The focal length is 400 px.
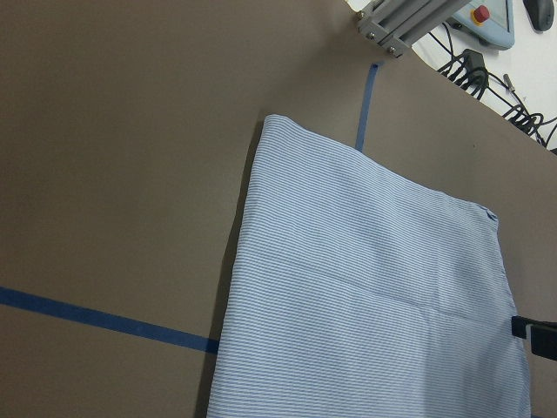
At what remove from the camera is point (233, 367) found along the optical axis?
306mm

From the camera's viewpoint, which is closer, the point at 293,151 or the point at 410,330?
the point at 293,151

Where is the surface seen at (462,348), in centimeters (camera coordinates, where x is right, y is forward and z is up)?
(19.7, 43.5, -14.8)

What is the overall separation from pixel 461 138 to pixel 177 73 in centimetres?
37.8

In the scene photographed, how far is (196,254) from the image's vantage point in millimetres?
323

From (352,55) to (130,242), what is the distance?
326 millimetres

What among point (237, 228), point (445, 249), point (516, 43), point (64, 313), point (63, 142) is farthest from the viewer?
point (516, 43)

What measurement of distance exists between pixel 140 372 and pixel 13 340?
0.08 m

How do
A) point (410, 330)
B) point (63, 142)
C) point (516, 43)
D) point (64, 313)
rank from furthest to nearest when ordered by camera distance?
point (516, 43) > point (410, 330) > point (63, 142) > point (64, 313)

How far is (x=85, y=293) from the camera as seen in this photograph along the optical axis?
27.7cm

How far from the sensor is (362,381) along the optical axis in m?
0.36

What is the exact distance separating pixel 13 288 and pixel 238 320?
0.15 meters

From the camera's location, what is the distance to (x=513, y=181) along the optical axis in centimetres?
57.2

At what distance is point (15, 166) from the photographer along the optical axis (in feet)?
0.90

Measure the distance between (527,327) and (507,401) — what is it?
0.09m

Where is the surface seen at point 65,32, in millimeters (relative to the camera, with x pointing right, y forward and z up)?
(-164, 311, 138)

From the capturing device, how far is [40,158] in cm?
28.2

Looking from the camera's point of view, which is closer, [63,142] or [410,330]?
[63,142]

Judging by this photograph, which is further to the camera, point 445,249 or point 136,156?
point 445,249

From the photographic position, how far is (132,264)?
0.30 m

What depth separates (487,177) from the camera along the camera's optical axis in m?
0.54

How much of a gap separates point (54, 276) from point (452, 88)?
0.52 m

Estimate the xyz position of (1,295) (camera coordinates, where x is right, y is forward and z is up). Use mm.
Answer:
(-174, 253, -53)
